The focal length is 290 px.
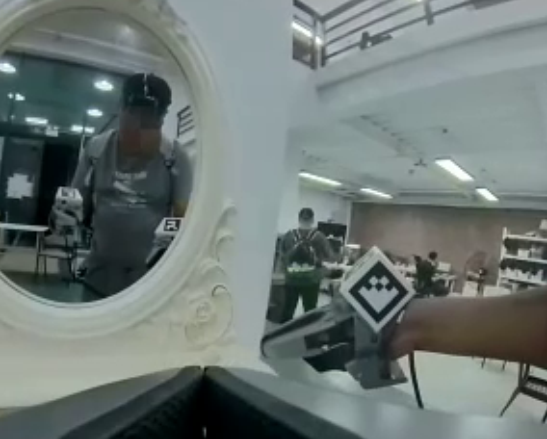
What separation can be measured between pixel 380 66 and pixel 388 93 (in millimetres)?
255

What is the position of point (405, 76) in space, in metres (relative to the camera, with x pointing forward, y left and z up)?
(2.347, -1.158, 1.201)

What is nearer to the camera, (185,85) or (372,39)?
(185,85)

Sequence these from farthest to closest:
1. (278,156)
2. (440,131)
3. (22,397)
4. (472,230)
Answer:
(472,230) → (440,131) → (278,156) → (22,397)

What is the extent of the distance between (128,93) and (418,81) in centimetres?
249.4

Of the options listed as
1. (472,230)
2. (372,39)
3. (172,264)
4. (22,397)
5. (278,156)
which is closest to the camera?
(22,397)

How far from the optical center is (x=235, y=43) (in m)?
0.605

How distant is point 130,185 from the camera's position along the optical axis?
0.497 meters

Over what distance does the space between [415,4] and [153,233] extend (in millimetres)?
3293

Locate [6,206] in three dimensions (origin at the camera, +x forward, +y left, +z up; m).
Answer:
(0.354, 0.435, 0.024)

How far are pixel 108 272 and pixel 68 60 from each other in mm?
406

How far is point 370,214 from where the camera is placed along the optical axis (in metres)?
5.222

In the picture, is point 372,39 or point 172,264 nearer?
point 172,264

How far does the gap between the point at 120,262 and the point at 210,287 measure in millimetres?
193

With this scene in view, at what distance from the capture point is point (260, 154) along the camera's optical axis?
0.683m

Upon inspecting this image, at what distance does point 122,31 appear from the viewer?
449 mm

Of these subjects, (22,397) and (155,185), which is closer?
(22,397)

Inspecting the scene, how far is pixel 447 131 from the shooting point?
3.384 meters

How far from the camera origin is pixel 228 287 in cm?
61.5

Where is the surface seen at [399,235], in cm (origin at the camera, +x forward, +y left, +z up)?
(496.2, -215.3, -26.8)

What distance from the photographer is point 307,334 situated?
0.349m

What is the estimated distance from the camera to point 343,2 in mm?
3040

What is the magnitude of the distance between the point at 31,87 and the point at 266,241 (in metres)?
0.598
